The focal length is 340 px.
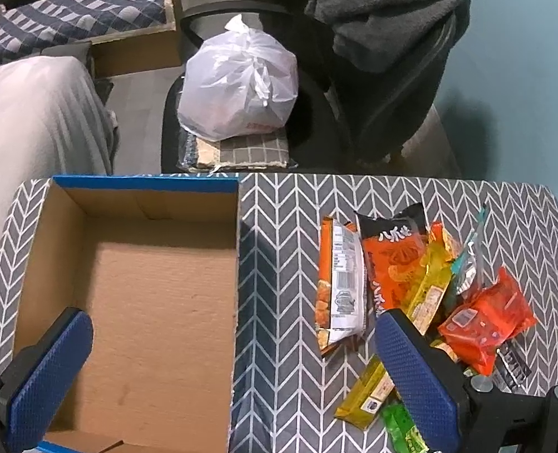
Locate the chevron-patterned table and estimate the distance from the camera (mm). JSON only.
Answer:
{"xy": [279, 338], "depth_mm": 370}

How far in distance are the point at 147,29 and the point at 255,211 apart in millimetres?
1204

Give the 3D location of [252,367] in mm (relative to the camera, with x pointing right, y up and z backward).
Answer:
(-26, -156, -355)

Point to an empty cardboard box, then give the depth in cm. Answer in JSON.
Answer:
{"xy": [145, 304], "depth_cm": 37.0}

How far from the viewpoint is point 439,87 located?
2.789 ft

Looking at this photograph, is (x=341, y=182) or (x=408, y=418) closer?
(x=408, y=418)

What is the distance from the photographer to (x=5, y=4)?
4.203 feet

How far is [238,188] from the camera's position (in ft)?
1.068

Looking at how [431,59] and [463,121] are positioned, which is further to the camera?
[463,121]

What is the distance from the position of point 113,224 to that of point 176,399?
0.229 metres

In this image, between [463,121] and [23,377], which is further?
[463,121]

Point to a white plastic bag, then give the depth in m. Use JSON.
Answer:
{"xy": [240, 82], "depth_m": 0.601}

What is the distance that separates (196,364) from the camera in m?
0.349

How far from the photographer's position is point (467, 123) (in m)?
0.755

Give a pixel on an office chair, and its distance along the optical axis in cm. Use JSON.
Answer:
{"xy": [345, 71], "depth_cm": 63.5}

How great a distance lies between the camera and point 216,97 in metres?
0.599

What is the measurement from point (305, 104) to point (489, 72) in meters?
0.465

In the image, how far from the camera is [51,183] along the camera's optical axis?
12.13 inches

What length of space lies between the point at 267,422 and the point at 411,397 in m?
0.296

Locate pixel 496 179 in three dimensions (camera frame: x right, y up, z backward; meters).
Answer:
(0.507, 0.099, -0.667)

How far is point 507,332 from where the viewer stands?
314 mm
